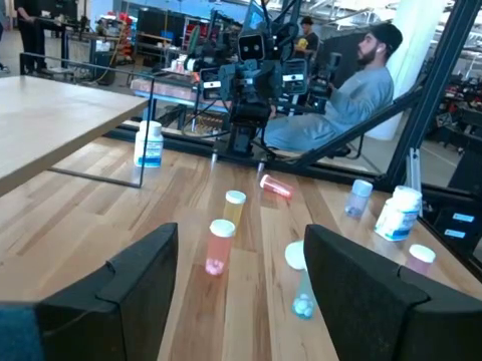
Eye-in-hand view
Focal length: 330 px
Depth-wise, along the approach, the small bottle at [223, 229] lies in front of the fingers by 21.3 centimeters.
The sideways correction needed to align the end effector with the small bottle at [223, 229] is 0.5 centimeters left.
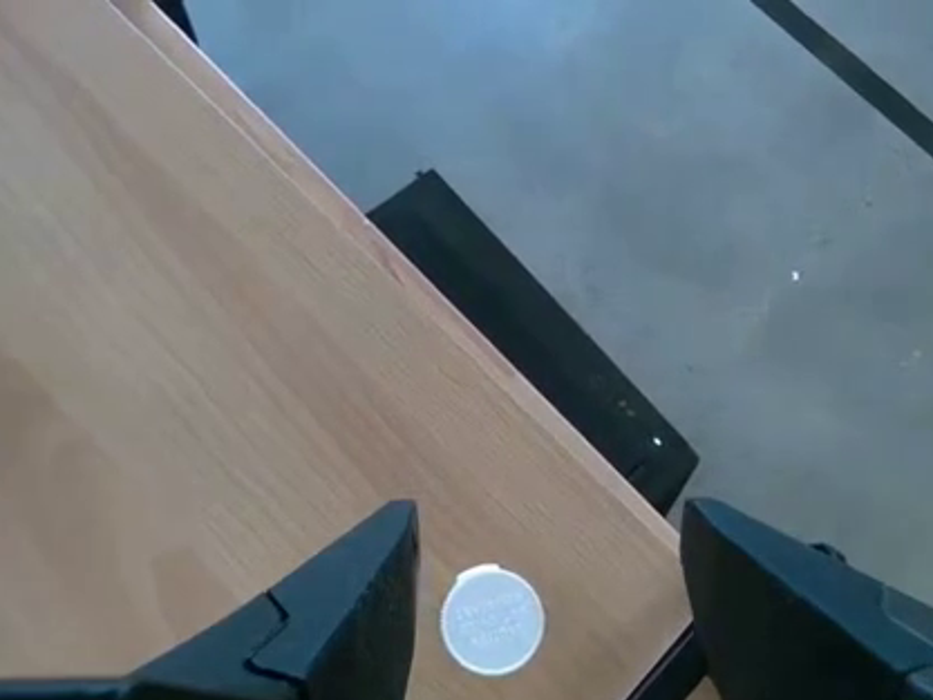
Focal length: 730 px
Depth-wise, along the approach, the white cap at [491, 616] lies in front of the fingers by 6.1 centimeters.
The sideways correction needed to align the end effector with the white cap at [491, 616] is 1.2 centimeters left.
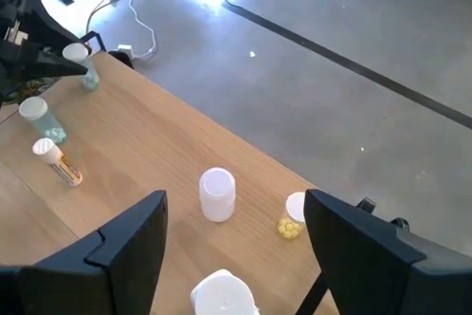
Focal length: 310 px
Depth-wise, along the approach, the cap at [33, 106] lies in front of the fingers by 21.9 centimeters.
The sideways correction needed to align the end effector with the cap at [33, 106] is 19.8 centimeters left.
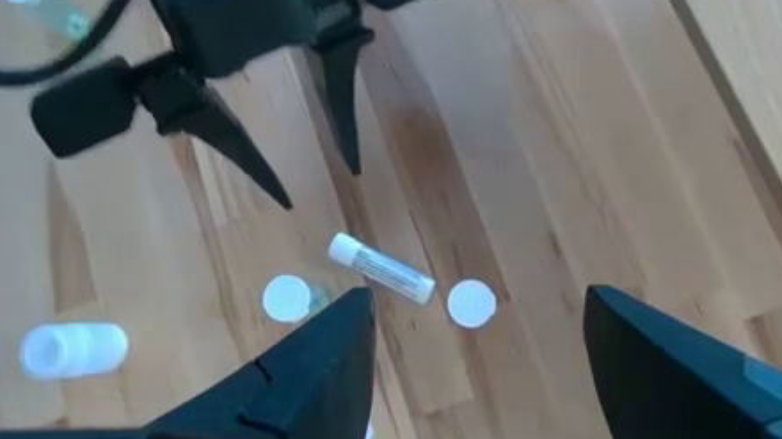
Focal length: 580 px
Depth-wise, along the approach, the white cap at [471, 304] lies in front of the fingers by 24.1 centimeters.
